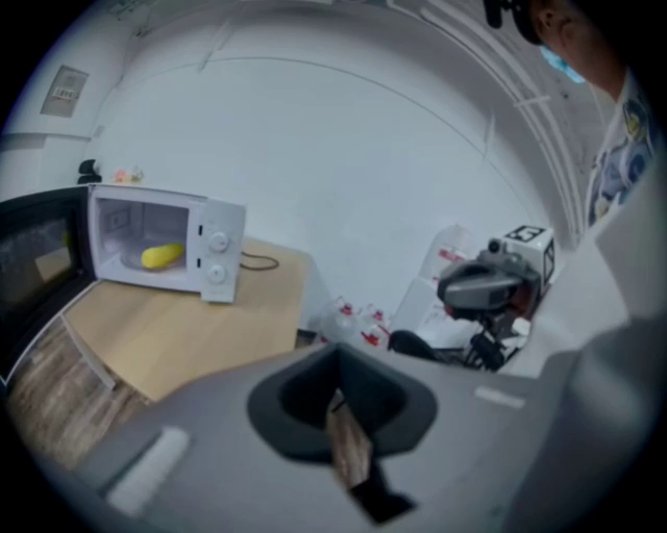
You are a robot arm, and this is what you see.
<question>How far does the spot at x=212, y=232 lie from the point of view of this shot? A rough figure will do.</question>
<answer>271 mm.</answer>
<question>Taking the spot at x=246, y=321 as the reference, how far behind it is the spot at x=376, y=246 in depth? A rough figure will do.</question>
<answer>786 mm.</answer>
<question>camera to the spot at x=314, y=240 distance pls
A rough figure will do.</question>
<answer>1041 mm.</answer>
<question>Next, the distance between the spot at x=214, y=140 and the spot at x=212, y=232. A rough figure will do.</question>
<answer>1072 mm.</answer>
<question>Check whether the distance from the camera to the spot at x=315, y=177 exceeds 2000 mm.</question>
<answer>No.</answer>
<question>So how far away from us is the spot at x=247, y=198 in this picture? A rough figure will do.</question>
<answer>892 mm.</answer>
